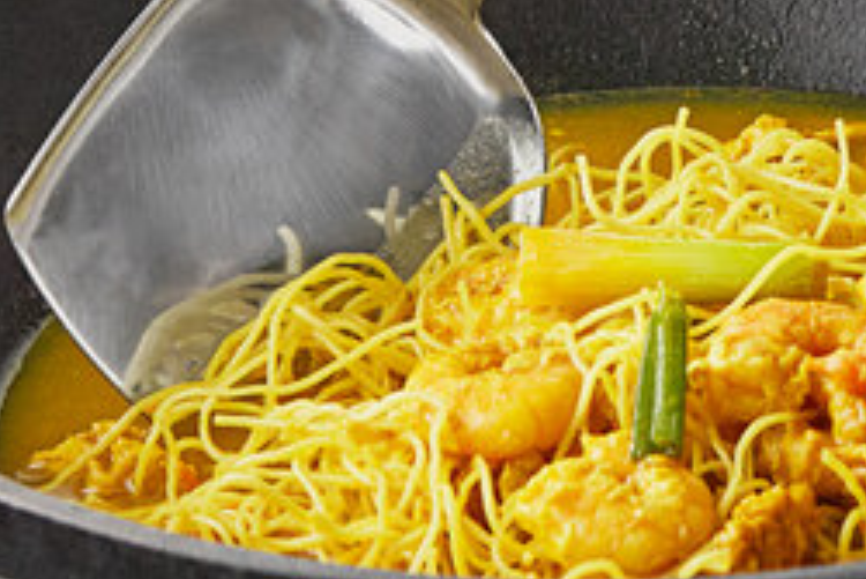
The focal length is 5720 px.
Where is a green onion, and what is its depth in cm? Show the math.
Pixel: (656, 265)
Endpoints: (517, 268), (822, 272)
Size in the image = sqrt((822 - 517)^2 + (272 - 268)^2) = 305 px
Physical size ≈ 5.4 cm
Distance = focal length * physical size / size in the image = 5720 * 5.4 / 305 = 101.3 cm
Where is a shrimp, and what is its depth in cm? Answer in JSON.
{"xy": [805, 365], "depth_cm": 98.6}
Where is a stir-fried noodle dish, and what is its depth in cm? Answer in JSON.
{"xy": [722, 358], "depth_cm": 97.9}
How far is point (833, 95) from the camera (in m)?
1.141
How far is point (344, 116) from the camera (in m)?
1.061
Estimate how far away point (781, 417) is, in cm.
97.0
